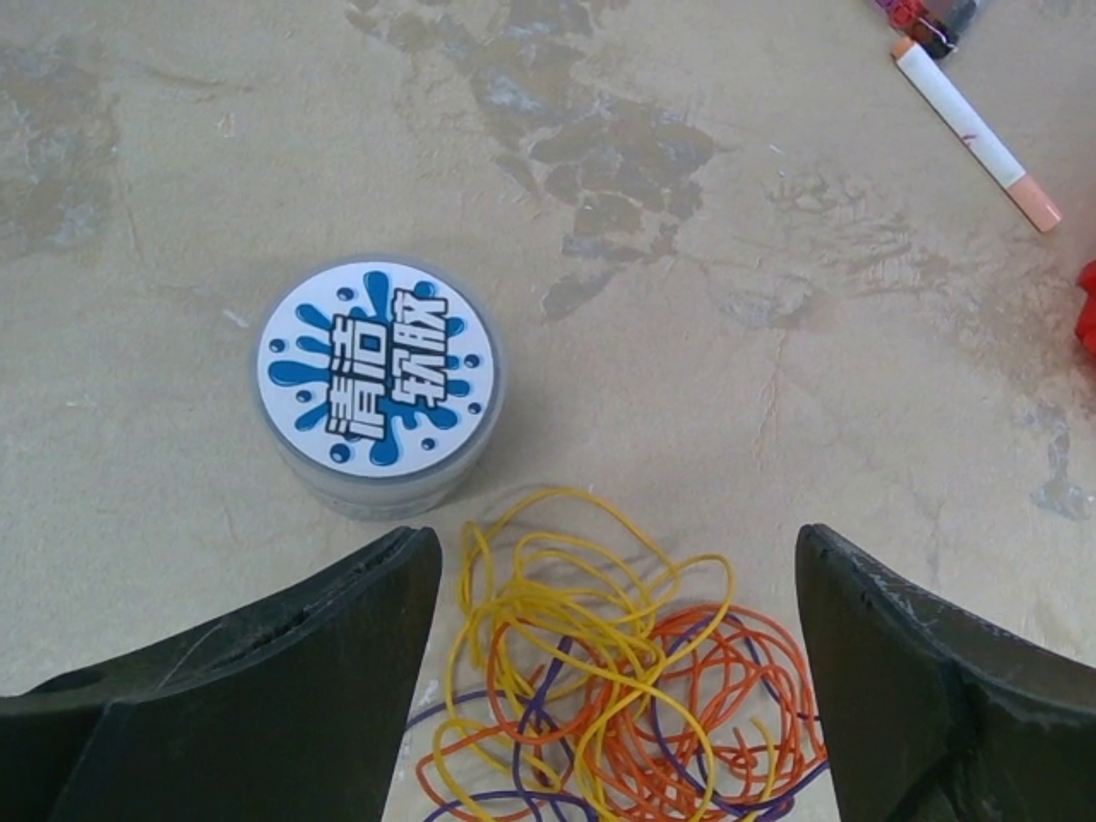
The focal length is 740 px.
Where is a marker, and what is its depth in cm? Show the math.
Position in the image: (937, 89)
Endpoints: (898, 44), (1053, 226)
Apparent size = √((1053 - 898)² + (226 - 44)²) = 239 px
Real size ≈ 12.2 cm
Depth = focal length × real size / apparent size = 740 × 12.2 / 239 = 37.8 cm
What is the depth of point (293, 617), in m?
0.093
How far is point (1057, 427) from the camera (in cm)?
35.2
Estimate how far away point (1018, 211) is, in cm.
37.8
